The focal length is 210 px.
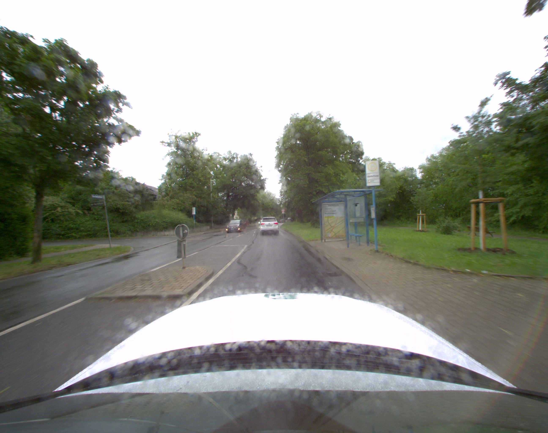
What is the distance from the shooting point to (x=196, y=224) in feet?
91.2

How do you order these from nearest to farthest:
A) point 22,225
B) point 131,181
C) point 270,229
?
1. point 22,225
2. point 270,229
3. point 131,181

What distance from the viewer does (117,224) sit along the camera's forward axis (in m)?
19.4

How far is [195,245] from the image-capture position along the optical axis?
12.0m

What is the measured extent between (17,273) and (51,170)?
3.74 metres

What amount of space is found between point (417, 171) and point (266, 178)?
3050 cm

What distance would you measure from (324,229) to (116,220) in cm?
1955

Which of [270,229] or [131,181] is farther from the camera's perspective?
[131,181]

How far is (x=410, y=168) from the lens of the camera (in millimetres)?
40653

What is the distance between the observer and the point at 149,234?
21213 mm

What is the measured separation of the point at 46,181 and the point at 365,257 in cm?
1129

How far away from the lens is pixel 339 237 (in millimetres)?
11484

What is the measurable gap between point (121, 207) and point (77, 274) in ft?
52.4

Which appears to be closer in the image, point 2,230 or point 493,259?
point 493,259

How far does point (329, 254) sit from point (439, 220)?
15.5m

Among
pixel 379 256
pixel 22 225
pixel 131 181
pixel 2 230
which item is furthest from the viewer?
pixel 131 181

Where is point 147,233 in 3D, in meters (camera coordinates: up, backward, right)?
(-1.85, -21.13, -13.40)

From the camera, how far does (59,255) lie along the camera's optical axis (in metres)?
9.04

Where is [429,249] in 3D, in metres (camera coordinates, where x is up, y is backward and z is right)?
(-1.10, -6.62, 4.88)

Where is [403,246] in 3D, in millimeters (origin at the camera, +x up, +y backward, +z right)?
(-1135, -7593, 4659)

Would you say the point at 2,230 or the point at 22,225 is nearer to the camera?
the point at 2,230

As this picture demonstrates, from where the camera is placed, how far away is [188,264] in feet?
20.8

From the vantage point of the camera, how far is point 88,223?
1823 cm
